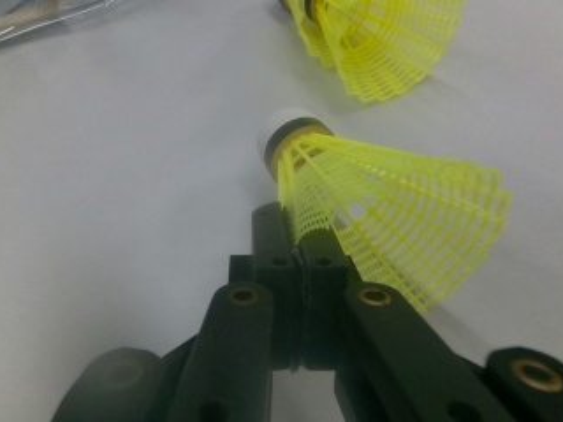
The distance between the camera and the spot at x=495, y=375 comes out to 6 cm.
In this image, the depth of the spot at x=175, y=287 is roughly 14 cm.
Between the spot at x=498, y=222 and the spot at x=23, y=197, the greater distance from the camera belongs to the spot at x=23, y=197.
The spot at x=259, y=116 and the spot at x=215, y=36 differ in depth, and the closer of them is the spot at x=259, y=116.
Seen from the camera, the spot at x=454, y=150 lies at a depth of 17 cm.
